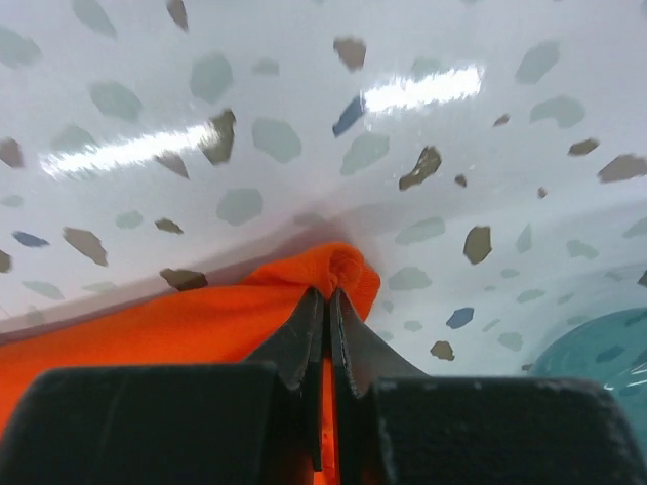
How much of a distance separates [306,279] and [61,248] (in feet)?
0.330

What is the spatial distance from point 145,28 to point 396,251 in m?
0.120

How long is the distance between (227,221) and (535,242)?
0.131m

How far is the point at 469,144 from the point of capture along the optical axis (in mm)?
145

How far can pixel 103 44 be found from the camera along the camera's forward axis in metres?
0.121

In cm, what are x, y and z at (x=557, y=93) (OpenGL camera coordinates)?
(8.0, 5.1, -13.5)

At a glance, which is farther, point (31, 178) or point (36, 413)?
point (31, 178)

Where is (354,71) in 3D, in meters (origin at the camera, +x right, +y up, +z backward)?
(0.010, 0.054, -0.129)

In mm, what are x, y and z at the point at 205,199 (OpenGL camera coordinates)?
(-45, 16, -154)

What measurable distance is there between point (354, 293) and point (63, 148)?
12.1 cm

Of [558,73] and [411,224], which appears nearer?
[558,73]

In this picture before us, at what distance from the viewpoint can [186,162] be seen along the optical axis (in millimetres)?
145

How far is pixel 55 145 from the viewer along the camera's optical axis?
0.139m

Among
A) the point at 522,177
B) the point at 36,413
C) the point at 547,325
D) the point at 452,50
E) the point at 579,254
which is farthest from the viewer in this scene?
the point at 547,325

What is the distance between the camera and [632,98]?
0.450 ft

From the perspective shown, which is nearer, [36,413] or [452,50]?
[36,413]

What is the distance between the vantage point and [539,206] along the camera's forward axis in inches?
6.38

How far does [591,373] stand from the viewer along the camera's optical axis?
0.233m

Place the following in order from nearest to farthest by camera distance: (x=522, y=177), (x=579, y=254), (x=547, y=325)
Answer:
(x=522, y=177)
(x=579, y=254)
(x=547, y=325)

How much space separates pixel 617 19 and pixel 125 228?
18.4cm

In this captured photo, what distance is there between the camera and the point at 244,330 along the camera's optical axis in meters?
0.168

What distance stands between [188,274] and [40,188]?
0.062 m

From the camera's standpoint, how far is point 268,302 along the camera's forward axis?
166 mm
